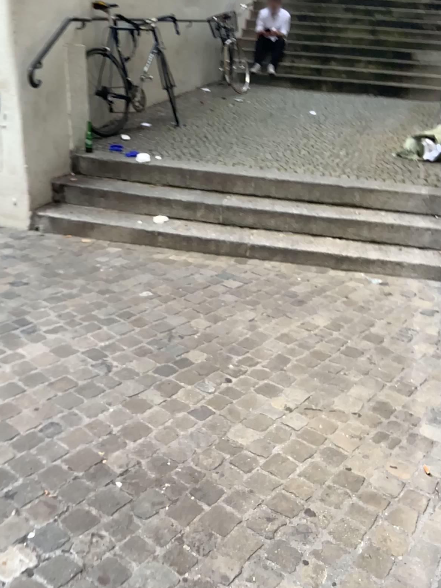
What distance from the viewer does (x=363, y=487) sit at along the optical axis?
6.07ft

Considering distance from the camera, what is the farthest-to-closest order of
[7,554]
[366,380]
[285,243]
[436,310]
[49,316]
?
[285,243]
[436,310]
[49,316]
[366,380]
[7,554]

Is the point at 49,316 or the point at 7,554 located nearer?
the point at 7,554

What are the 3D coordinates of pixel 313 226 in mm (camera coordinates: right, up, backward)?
(610, 446, -3971)

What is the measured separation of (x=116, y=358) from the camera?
2.49 metres

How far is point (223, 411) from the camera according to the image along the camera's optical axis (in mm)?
2190

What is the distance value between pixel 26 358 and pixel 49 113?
229 cm

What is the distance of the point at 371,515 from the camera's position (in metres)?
1.73

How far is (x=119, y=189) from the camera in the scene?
4.23 meters

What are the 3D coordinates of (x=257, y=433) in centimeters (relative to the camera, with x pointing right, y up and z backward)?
(13, -49, -208)

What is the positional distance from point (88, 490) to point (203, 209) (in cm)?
266

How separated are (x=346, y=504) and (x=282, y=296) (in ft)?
5.07

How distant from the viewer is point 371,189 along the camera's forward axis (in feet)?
13.2

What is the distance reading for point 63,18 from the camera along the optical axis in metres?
4.17

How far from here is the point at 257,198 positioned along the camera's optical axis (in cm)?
415

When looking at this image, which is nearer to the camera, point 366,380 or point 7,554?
point 7,554

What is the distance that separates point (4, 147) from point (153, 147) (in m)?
1.27

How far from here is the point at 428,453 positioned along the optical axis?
204cm

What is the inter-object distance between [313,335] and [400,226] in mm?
1462

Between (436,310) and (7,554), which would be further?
(436,310)

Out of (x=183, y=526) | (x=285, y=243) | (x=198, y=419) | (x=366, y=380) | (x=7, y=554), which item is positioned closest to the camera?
(x=7, y=554)

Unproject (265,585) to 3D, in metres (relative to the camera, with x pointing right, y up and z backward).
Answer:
(0.11, -0.73, -1.48)

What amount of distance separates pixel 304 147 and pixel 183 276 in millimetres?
2179
